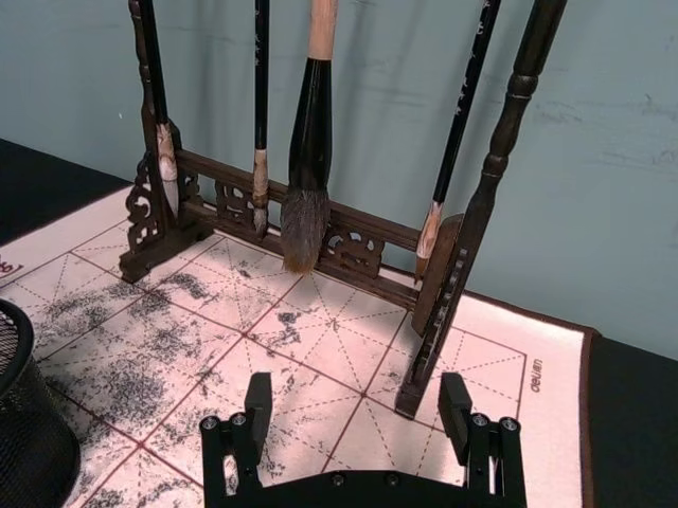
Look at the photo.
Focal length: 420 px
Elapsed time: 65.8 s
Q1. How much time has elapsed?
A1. 65.8 s

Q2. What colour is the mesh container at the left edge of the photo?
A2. The mesh container is black.

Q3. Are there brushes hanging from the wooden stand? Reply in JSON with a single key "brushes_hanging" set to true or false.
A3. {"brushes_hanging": true}

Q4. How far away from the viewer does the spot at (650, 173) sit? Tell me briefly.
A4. Roughly 29.6 cm.

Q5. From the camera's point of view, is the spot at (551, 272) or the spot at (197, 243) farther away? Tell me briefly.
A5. The spot at (197, 243) is more distant.

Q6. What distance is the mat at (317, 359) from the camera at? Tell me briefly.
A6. Its depth is about 31.0 cm.

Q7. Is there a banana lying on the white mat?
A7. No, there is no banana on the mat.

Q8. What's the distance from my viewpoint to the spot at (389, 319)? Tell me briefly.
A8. Roughly 35.3 cm.

